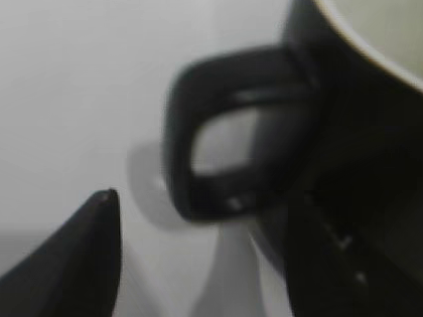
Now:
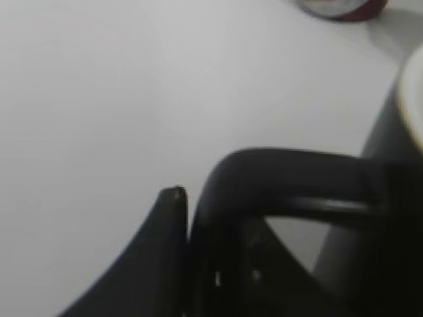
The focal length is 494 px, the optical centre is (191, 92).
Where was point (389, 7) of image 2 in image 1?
out of view
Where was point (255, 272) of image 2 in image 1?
on the gripper
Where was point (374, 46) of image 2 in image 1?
out of view
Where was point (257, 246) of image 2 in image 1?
on the gripper
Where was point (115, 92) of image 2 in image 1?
out of view
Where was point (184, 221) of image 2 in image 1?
on the gripper
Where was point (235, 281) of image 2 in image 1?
on the gripper
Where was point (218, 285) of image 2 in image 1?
on the gripper
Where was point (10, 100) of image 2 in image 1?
out of view
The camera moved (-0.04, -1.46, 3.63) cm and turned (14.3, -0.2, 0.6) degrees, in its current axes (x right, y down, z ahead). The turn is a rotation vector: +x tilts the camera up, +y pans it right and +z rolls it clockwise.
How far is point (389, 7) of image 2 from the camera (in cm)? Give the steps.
In image 1: out of view, so can't triangulate
Depth by eye: about 31.7 cm
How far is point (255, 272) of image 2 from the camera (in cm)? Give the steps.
In image 1: it moves with the camera, so can't triangulate
Depth by eye: about 8.1 cm
